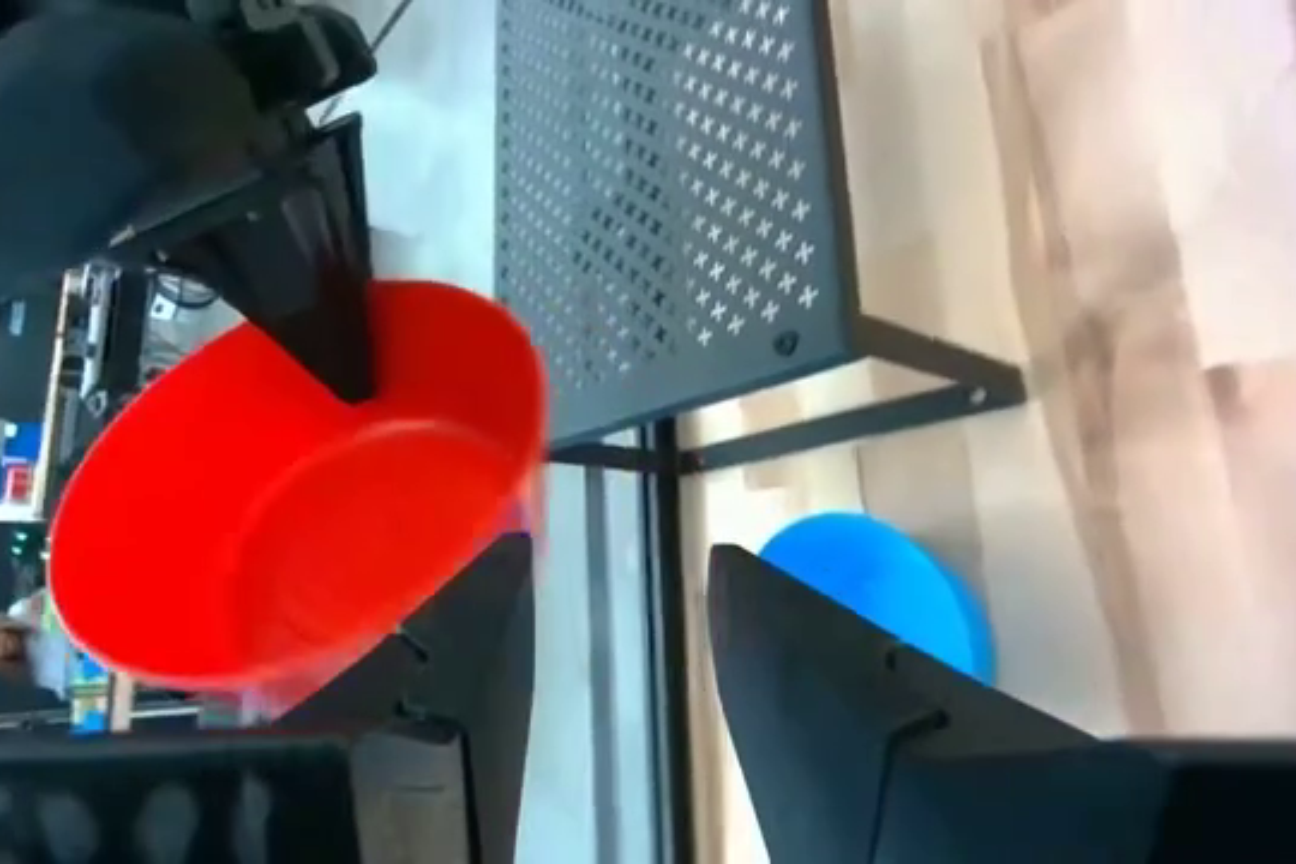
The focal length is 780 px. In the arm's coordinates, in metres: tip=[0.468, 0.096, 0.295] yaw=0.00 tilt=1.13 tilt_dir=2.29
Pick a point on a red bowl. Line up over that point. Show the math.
Red bowl: pixel (298, 493)
Going straight down, the gripper lands at: (1260, 682)
Error right in the image ≈ -0.133 m
Error up in the image ≈ 0.049 m
Image right, in the arm's axes = (cos(yaw), sin(yaw)) = (cos(0.00), sin(0.00)) = (1.000, 0.000)
Image up, in the arm's axes = (-sin(yaw), cos(yaw)) = (0.000, 1.000)
Move = error right · image right + error up · image up = -0.133 · (1.000, 0.000) + 0.049 · (0.000, 1.000) = (-0.133, 0.049) m
Target = tip + move = (0.468, 0.096) + (-0.133, 0.049) = (0.335, 0.145) m
Length of the move = √((-0.133)² + 0.049²) = 0.142 m
Already lined up (within 0.02 m)? 0.142 ≥ 0.02, so no
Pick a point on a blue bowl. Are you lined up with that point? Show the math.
Blue bowl: pixel (874, 589)
Going straight down, the gripper lands at: (1260, 682)
Error right in the image ≈ -0.130 m
Error up in the image ≈ 0.054 m
Image right, in the arm's axes = (cos(yaw), sin(yaw)) = (cos(0.00), sin(0.00)) = (1.000, 0.000)
Image up, in the arm's axes = (-sin(yaw), cos(yaw)) = (0.000, 1.000)
Move = error right · image right + error up · image up = -0.130 · (1.000, 0.000) + 0.054 · (0.000, 1.000) = (-0.130, 0.054) m
Target = tip + move = (0.468, 0.096) + (-0.130, 0.054) = (0.338, 0.150) m
Length of the move = √((-0.130)² + 0.054²) = 0.141 m
Lined up (within 0.02 m)? 0.141 ≥ 0.02, so no
